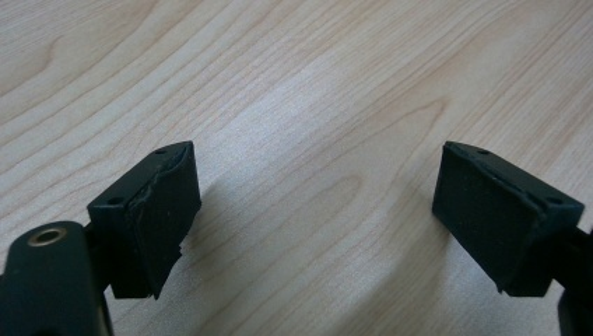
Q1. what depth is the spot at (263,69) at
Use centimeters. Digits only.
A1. 12.5

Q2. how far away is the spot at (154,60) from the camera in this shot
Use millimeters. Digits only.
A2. 126

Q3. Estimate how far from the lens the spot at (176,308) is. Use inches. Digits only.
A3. 3.5

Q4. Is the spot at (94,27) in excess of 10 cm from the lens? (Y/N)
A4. Y

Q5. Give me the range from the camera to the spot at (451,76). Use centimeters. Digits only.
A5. 12.4

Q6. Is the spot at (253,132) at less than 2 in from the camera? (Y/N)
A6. N

